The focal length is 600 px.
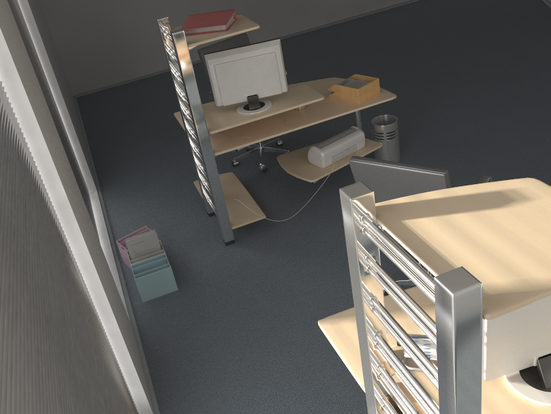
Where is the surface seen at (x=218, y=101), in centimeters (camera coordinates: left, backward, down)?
(39, -414, -72)

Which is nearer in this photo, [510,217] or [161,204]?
[510,217]

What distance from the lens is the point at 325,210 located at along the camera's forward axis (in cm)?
458

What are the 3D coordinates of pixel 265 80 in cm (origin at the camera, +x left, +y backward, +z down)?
(7, -410, -86)

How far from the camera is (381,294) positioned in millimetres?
1861

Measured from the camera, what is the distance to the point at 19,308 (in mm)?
1242

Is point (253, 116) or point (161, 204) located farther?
point (161, 204)

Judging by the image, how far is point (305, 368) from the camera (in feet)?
10.7

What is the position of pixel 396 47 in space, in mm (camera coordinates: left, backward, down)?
(-1488, -7502, -1971)

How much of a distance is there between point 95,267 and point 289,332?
1.35m

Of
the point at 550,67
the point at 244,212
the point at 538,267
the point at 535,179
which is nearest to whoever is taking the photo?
the point at 538,267

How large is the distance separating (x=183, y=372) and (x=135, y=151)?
10.6 feet

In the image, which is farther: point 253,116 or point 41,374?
point 253,116

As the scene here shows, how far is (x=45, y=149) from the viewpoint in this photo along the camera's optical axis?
7.52 feet

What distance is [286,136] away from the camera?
19.1 feet

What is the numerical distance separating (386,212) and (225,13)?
2588mm

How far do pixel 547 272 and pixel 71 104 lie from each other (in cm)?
595

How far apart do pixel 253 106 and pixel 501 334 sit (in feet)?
8.94

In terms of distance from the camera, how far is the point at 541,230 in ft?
5.10

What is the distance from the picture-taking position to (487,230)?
159 cm

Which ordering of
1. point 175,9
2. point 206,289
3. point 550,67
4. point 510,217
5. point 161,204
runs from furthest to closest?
point 175,9 > point 550,67 > point 161,204 > point 206,289 > point 510,217

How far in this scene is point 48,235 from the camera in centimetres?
198

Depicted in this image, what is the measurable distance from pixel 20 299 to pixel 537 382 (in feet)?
4.91
